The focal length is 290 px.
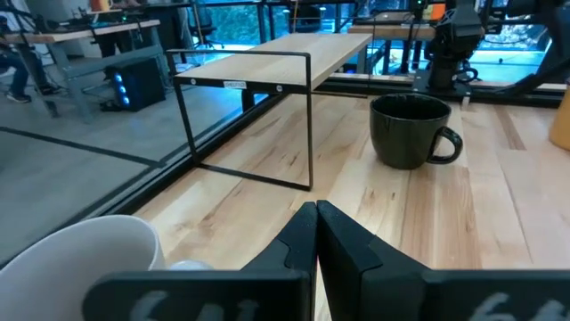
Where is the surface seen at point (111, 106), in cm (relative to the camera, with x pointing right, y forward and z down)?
(-211.0, 343.2, -68.3)

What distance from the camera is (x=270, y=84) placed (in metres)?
0.34

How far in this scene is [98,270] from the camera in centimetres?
23.8

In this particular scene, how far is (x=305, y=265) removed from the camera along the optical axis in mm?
61

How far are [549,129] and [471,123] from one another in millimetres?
123

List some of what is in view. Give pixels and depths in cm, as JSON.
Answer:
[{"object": "black mug", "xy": [410, 130], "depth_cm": 38.2}]

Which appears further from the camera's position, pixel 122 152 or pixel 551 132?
pixel 122 152

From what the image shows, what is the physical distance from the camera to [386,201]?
1.223ft

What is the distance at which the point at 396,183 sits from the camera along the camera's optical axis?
1.332 ft

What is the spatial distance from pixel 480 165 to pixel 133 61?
3.62 m

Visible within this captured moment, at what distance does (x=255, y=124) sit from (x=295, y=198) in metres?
0.27

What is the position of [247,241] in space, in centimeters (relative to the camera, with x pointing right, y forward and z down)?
(-4.6, 32.8, 8.8)

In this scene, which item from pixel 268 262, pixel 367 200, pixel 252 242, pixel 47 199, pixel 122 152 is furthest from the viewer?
pixel 122 152

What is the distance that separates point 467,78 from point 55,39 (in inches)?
126.24

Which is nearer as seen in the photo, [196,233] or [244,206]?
[196,233]

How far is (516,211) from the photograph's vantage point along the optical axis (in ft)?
1.12

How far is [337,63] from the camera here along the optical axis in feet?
1.37

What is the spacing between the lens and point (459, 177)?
40.8 centimetres
